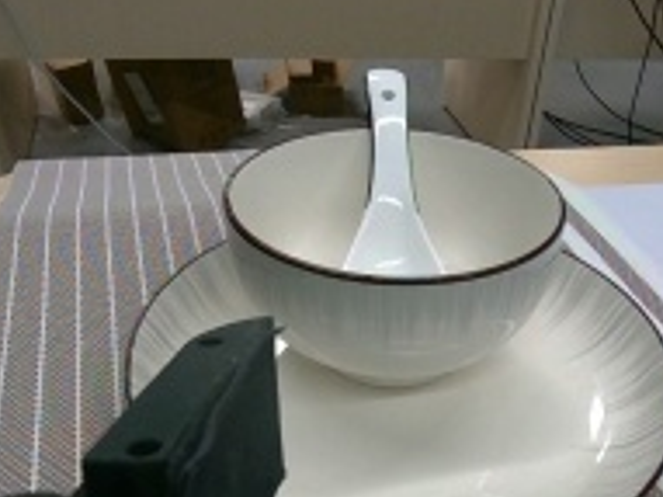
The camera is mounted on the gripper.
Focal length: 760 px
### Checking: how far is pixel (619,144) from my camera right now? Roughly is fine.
2.1 m.

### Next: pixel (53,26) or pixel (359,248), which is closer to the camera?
Pixel (359,248).

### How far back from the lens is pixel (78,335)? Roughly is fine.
0.3 m.

